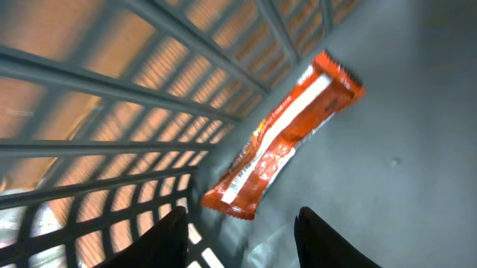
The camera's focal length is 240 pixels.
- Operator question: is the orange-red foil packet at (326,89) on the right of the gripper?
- Yes.
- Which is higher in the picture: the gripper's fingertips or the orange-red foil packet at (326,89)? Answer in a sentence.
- In the picture, the orange-red foil packet at (326,89) appears higher than the gripper's fingertips.
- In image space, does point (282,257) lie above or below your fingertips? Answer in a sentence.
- Point (282,257) appears below the fingertips in the image.
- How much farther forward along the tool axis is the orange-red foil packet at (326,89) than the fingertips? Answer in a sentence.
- Looking down the gripper's axis, the fingertips are behind the orange-red foil packet at (326,89) by 12.8 centimeters.
